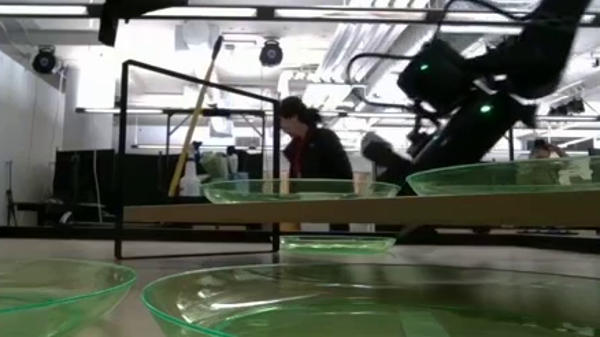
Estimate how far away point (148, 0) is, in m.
0.529
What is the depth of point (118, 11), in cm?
53.4
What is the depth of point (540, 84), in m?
0.455
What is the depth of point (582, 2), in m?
0.448
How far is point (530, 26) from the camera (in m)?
0.460
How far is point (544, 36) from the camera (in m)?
0.453
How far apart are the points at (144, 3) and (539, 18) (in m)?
0.429
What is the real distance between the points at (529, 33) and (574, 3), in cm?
5.0
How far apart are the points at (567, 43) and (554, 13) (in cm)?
4.1
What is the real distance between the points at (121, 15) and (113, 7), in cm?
1.3
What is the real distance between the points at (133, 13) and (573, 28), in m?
0.469
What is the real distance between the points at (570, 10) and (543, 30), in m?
0.034
